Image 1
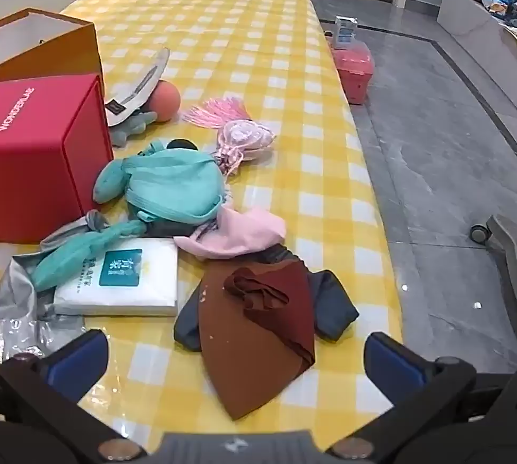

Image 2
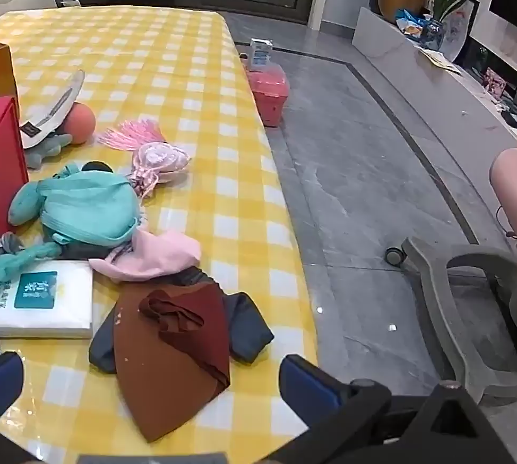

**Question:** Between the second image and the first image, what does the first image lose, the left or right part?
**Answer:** Right

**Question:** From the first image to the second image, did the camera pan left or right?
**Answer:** Right

